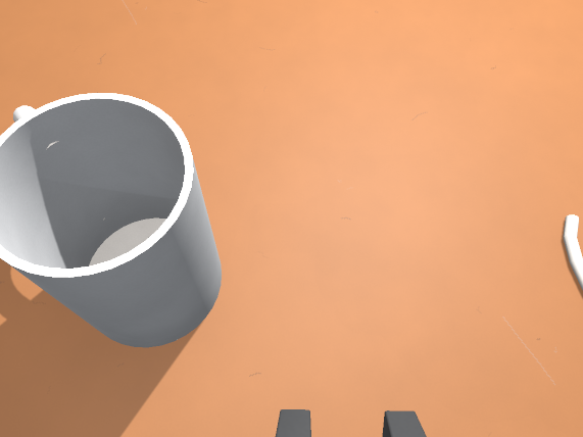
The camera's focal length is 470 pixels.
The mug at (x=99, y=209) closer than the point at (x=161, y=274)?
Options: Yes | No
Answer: No
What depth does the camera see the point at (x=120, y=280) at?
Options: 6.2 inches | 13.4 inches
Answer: 6.2 inches
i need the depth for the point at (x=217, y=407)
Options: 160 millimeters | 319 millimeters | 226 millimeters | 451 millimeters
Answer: 226 millimeters
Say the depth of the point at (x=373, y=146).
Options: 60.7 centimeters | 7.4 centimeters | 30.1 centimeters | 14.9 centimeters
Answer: 30.1 centimeters
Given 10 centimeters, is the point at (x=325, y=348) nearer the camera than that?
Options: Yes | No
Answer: No
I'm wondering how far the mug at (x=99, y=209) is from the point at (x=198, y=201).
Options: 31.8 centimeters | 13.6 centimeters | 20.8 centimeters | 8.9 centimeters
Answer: 8.9 centimeters
